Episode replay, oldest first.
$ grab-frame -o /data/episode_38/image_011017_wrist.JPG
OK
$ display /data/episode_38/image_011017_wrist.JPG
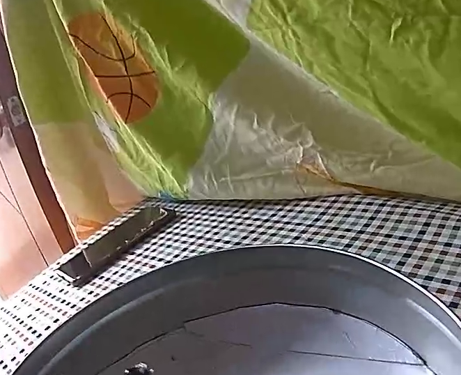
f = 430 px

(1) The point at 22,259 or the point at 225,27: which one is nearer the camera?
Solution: The point at 225,27
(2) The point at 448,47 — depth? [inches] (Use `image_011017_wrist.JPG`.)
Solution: 11.5 inches
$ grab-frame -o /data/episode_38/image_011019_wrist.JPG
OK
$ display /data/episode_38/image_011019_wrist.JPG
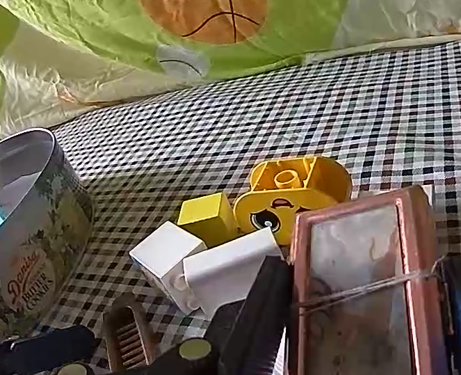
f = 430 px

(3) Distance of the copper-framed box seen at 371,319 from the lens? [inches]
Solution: 3.8 inches
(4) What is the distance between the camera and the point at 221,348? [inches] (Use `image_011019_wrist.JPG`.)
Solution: 3.4 inches
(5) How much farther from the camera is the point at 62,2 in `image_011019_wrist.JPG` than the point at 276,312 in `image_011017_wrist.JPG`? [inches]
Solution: 8.9 inches
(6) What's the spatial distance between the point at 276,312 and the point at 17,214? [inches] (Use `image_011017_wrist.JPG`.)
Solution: 29.6 inches
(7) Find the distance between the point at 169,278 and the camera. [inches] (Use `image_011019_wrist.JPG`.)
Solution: 8.5 inches
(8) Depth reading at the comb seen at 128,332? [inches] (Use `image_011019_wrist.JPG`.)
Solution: 8.4 inches
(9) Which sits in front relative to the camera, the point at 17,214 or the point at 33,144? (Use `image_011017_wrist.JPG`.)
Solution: The point at 33,144
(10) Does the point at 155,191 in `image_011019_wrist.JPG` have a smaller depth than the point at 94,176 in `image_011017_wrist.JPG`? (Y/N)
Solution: Y
